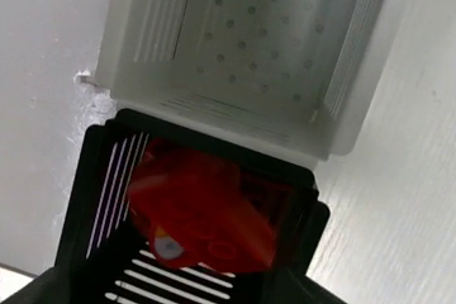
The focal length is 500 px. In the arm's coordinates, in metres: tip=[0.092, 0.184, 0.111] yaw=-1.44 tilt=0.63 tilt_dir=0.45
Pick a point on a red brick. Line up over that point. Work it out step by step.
Red brick: pixel (203, 208)
Going straight down, the gripper lands at: (201, 226)
Gap right in the picture ≈ 0.001 m
Gap up in the picture ≈ 0.008 m
Picture right, in the arm's axes = (cos(yaw), sin(yaw)) = (cos(-1.44), sin(-1.44)) = (0.130, -0.991)
Picture up, in the arm's axes = (-sin(yaw), cos(yaw)) = (0.991, 0.130)
Move = gap right × picture right + gap up × picture up = 0.001 × (0.130, -0.991) + 0.008 × (0.991, 0.130) = (0.008, 0.000) m
Target = tip + move = (0.092, 0.184) + (0.008, 0.000) = (0.100, 0.184) m
Distance to move = √(0.008² + 0.000²) = 0.008 m
Lined up already (within 0.02 m)? 0.008 < 0.02, so yes
